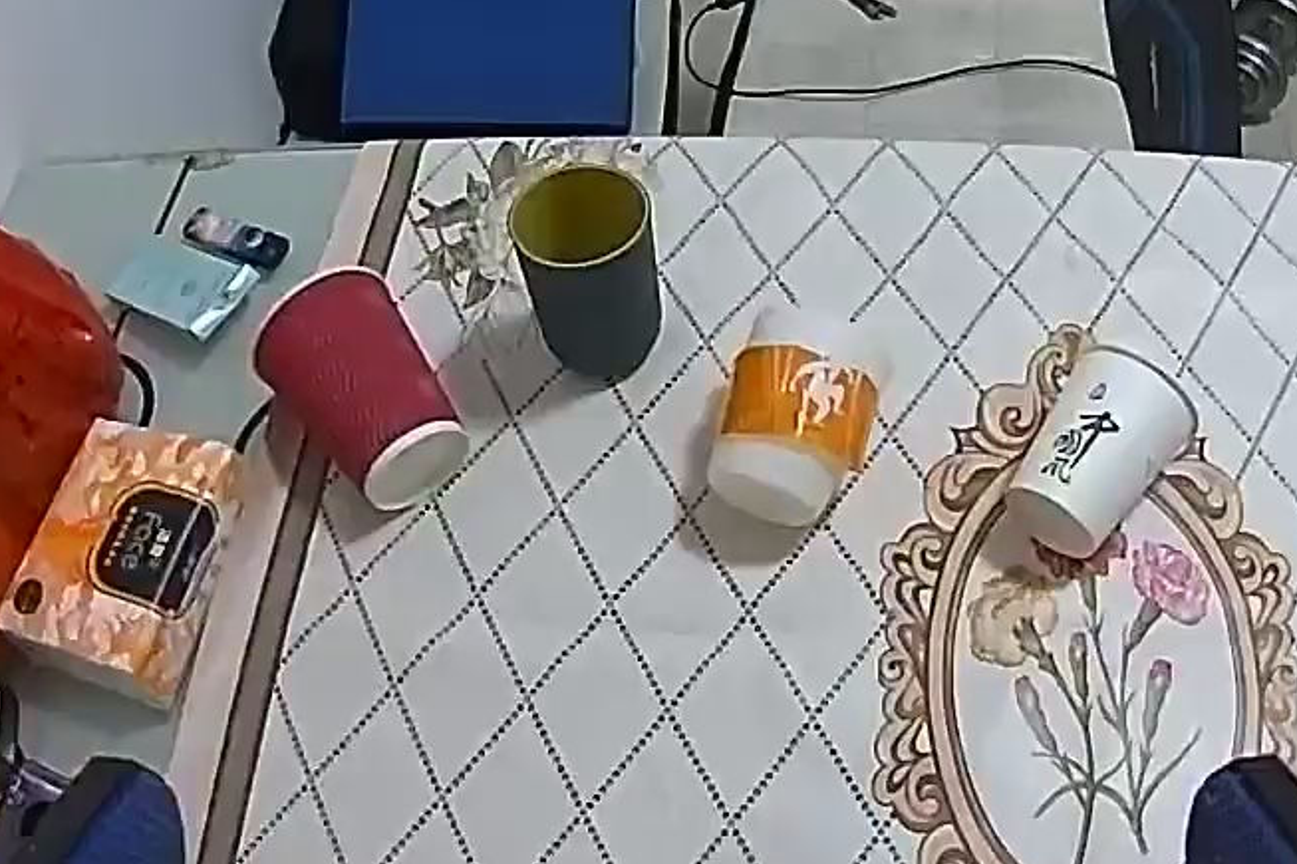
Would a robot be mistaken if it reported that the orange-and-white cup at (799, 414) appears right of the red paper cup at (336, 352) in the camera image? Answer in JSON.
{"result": "no"}
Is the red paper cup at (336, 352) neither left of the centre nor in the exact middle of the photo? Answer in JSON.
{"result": "no"}
